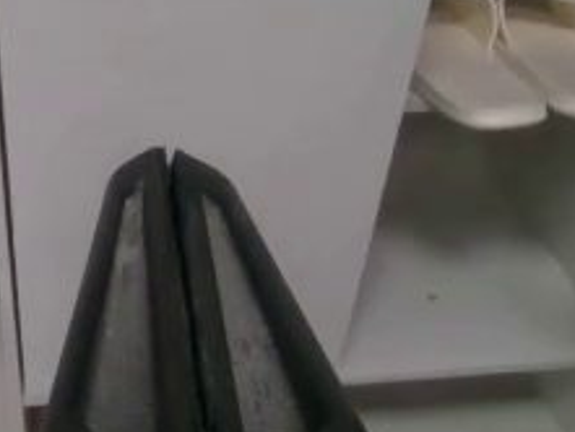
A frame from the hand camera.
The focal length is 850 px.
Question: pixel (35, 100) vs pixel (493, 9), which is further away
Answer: pixel (493, 9)

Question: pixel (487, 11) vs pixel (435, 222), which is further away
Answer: pixel (435, 222)

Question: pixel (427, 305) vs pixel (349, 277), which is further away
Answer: pixel (427, 305)

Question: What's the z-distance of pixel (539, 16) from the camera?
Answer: 51.6 cm

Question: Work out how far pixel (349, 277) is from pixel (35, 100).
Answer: 19.0 cm

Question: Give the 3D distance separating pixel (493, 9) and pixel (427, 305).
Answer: 18.0 cm

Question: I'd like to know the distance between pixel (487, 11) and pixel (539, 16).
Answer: 4.6 cm

